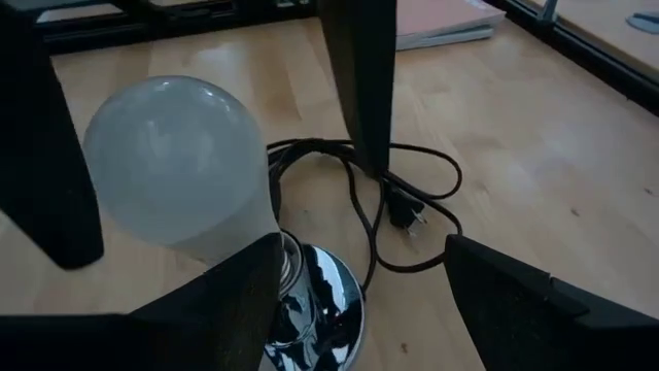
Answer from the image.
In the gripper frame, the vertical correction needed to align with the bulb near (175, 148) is 33 millimetres up.
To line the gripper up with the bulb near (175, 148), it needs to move 54 millimetres to the left.
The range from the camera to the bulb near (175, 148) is 93 millimetres.
